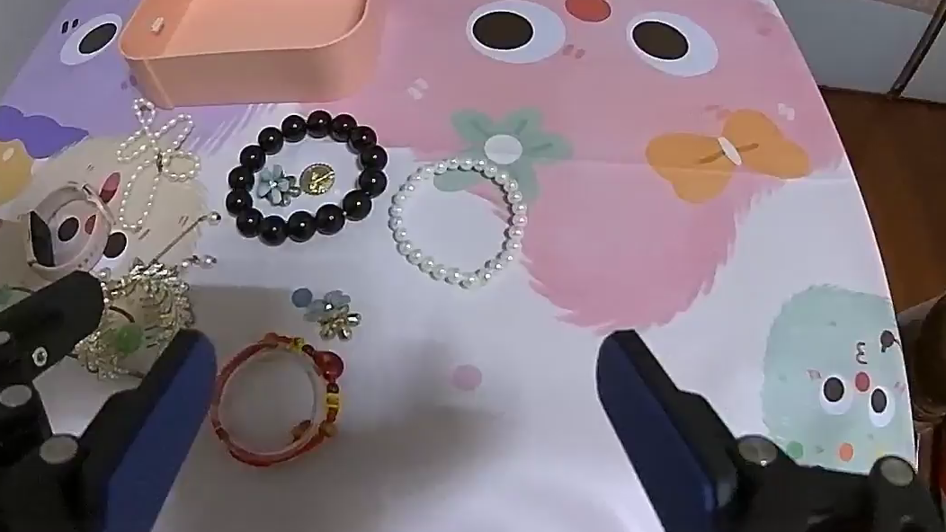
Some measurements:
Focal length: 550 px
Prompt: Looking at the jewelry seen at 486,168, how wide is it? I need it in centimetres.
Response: Just about 7.1cm.

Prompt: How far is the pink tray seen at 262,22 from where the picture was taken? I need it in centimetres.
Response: 39.4cm.

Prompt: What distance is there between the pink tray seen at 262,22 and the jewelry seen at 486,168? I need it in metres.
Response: Roughly 0.215m in a straight line.

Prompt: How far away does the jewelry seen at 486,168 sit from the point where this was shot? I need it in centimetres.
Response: The depth is 29.4cm.

